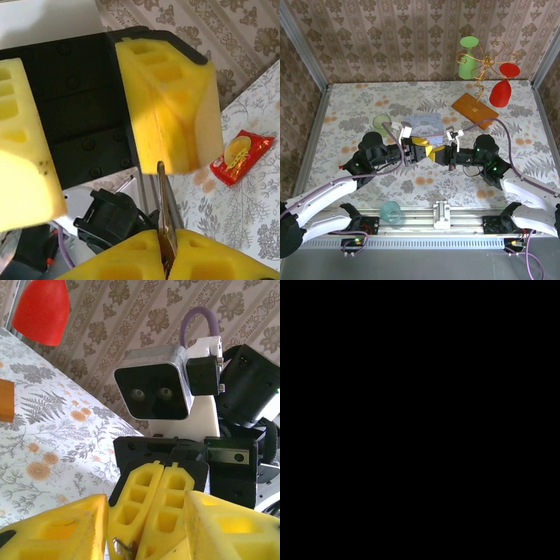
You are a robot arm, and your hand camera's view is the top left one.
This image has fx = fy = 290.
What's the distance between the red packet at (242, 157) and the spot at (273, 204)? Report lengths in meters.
0.105
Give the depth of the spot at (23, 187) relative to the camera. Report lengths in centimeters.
6.6
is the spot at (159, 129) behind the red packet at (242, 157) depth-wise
nope
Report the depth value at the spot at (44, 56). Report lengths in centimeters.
12.8
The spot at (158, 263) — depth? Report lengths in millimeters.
70
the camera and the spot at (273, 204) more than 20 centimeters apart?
yep
